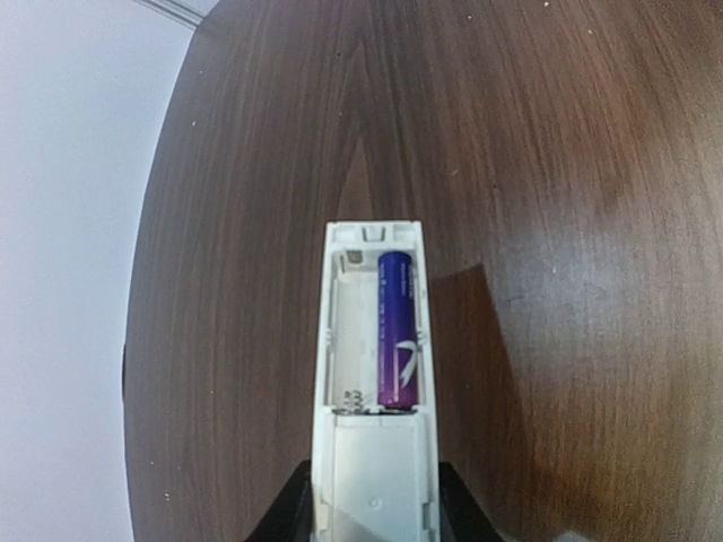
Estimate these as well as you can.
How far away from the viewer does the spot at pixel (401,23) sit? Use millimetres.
~193 millimetres
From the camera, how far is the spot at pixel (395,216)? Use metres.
~0.172 metres
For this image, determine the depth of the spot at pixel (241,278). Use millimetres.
~251 millimetres
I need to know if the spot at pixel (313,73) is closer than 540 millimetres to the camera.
yes
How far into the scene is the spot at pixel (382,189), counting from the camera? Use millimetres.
~181 millimetres
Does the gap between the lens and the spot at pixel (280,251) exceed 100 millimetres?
yes
